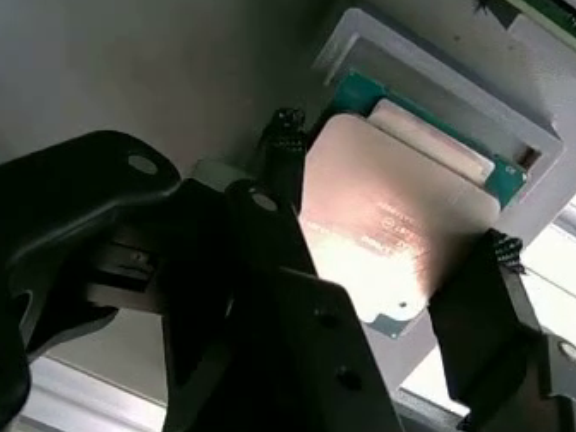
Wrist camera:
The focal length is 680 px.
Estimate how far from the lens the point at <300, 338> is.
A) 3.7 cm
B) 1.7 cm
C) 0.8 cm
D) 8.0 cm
D
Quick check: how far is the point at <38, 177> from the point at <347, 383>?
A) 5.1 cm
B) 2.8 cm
A
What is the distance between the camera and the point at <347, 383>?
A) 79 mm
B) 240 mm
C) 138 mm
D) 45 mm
A
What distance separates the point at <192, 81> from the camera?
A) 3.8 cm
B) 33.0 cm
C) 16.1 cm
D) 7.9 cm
C
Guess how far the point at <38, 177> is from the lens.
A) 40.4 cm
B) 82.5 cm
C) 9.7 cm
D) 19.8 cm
C
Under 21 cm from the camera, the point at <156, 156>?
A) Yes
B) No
A
